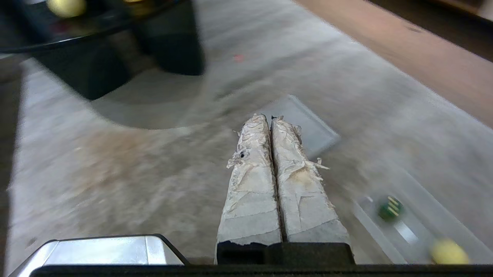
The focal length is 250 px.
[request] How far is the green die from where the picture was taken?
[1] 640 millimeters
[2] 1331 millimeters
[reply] [1]
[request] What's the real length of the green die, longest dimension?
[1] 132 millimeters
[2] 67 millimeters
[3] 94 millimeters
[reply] [2]
